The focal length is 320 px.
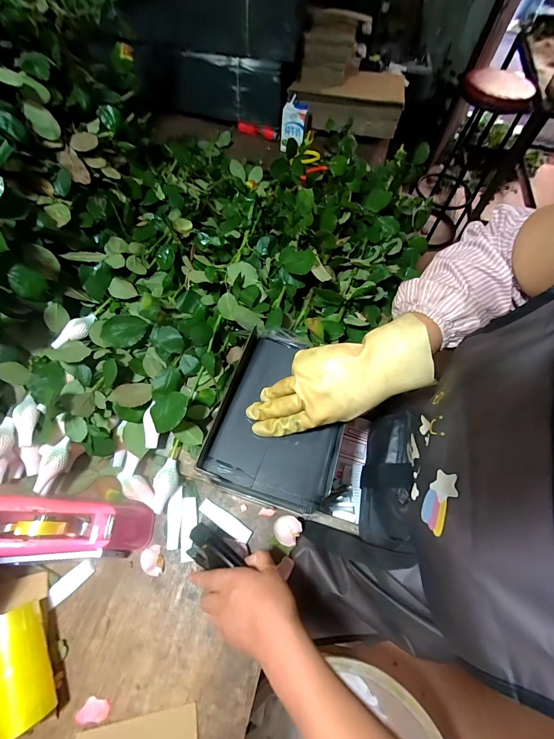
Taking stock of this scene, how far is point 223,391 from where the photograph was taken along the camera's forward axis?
51.9 centimetres

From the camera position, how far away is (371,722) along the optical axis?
0.893 feet

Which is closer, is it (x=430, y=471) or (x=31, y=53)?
(x=430, y=471)

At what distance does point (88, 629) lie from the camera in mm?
430

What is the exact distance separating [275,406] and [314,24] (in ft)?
3.458

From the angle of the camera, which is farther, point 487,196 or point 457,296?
point 487,196

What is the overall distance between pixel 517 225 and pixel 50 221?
0.641 meters

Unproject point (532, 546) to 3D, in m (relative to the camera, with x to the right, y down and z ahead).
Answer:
(0.150, 0.104, 0.188)

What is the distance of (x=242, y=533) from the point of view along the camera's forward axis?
1.592 feet

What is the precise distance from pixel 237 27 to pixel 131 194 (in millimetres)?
552

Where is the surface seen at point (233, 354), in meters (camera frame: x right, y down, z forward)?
(-0.079, -0.026, 0.578)

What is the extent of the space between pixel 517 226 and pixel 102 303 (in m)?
0.624

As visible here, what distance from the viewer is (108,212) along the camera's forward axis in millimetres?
603

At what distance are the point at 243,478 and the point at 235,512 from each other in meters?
0.166

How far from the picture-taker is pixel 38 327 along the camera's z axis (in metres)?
0.506

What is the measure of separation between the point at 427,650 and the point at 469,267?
46.6cm

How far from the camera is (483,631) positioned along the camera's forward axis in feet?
0.682

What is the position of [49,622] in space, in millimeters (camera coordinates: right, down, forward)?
(-305, 339, 427)

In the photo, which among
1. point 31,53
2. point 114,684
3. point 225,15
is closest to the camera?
point 114,684

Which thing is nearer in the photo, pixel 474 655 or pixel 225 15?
pixel 474 655

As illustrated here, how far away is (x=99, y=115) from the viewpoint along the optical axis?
60.0 centimetres

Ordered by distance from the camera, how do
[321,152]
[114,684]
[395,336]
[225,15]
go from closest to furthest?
1. [395,336]
2. [114,684]
3. [225,15]
4. [321,152]

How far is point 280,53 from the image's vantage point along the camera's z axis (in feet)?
2.672
